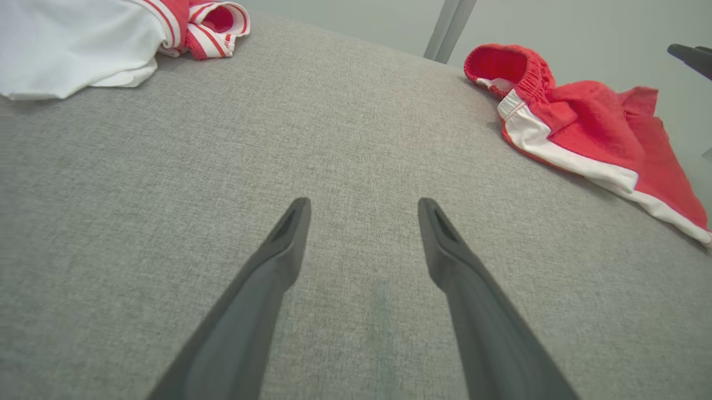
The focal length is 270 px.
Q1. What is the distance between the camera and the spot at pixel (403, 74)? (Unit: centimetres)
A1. approx. 30.3 cm

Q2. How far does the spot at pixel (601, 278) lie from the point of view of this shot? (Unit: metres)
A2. approx. 0.173 m

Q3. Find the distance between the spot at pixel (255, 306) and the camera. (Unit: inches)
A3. approx. 2.6 in

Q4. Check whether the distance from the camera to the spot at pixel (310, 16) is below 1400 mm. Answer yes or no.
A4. yes

